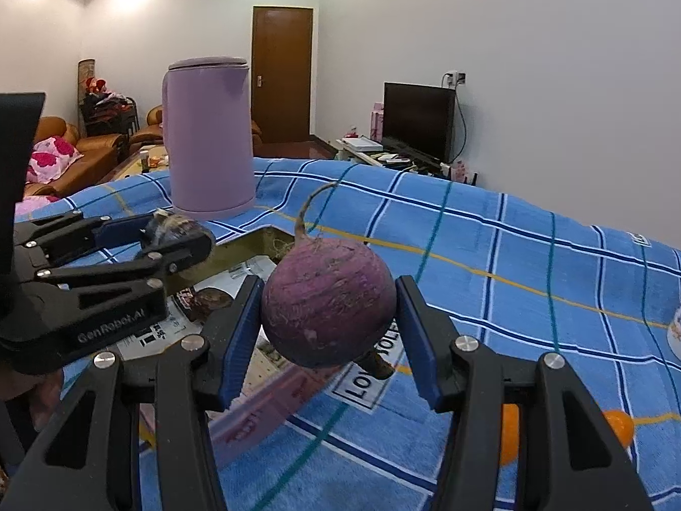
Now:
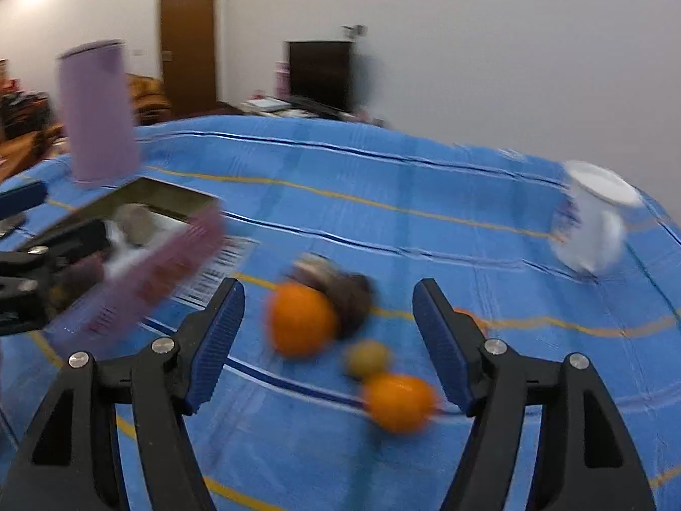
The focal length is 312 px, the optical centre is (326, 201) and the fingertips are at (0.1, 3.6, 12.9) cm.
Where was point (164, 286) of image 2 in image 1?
[321, 381]
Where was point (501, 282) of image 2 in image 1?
[633, 378]
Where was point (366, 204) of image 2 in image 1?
[512, 286]
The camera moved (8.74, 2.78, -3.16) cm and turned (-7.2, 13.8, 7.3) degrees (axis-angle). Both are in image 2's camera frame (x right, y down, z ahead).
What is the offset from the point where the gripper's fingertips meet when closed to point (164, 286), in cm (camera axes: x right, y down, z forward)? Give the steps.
Match in image 1: (321, 381)
Lens distortion: too large to triangulate
Depth ≈ 21.4 cm
Right of the camera ≈ -12.8 cm
Down from the camera ≈ 6.7 cm
Offset = (right, down, depth) − fingertips = (-12.8, 6.7, 21.4) − (0.1, 3.6, 12.9) = (-12.9, 3.1, 8.5) cm
If I closed now, would that point be between the fingertips? no
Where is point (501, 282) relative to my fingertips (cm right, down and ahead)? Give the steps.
Match in image 1: (633, 378)
Lens distortion: too large to triangulate
Depth ≈ 23.9 cm
Right of the camera ≈ 15.5 cm
Down from the camera ≈ 7.2 cm
Offset = (right, down, depth) − fingertips = (15.5, 7.2, 23.9) − (0.1, 3.6, 12.9) = (15.4, 3.6, 11.0) cm
If I closed now, would that point be between the fingertips? no
